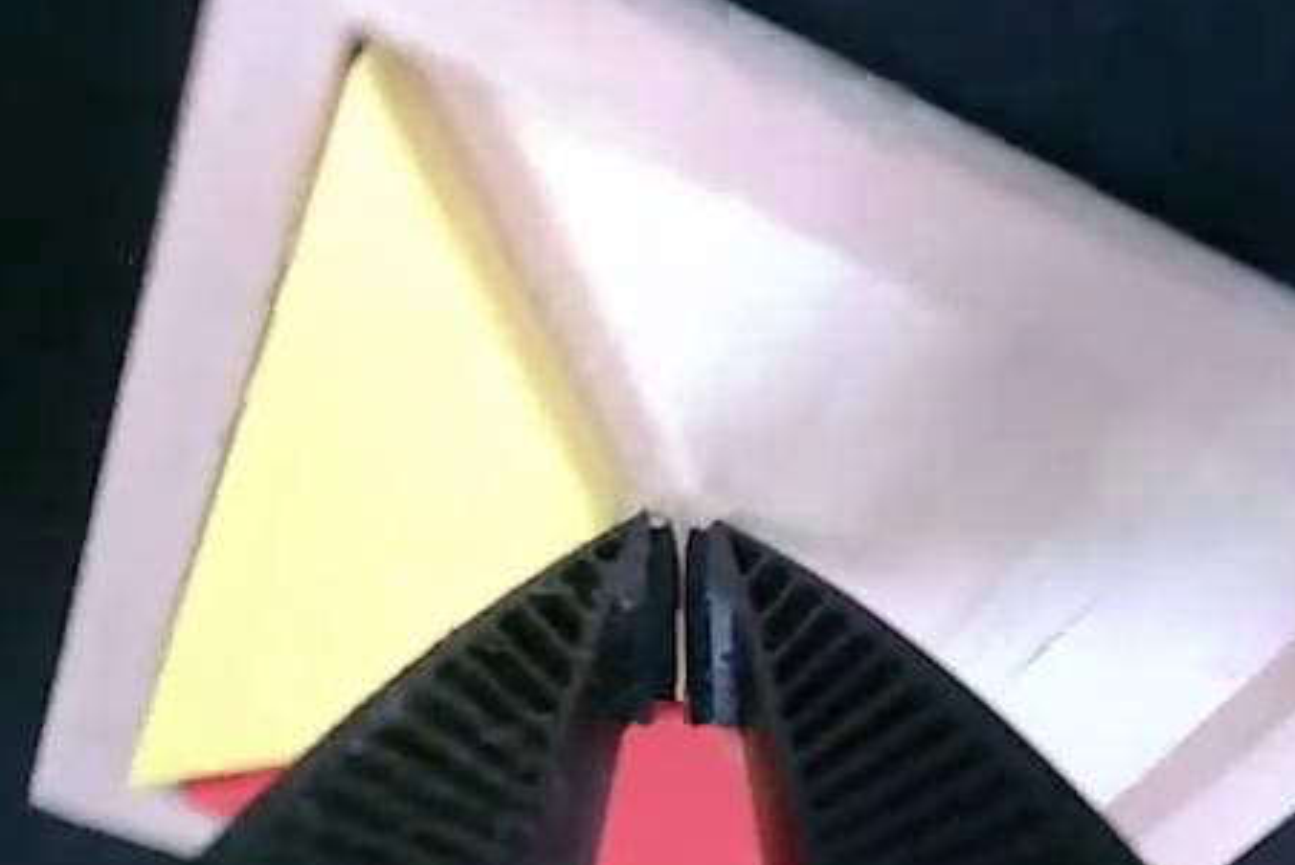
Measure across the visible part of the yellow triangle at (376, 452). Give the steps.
Physical size ≈ 3.6 cm
Endpoints: (241, 410), (611, 526)
Size in the image = √((611 - 241)² + (526 - 410)²) = 388 px
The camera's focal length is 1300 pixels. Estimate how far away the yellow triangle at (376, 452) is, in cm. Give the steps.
Distance = focal length × physical size / size in the image = 1300 × 3.6 / 388 = 12.1 cm
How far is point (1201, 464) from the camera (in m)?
0.125
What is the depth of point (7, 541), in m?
0.137
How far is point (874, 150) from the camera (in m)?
0.105
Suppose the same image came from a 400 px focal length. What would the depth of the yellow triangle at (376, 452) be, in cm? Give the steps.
Distance = focal length × physical size / size in the image = 400 × 3.6 / 388 = 3.7 cm
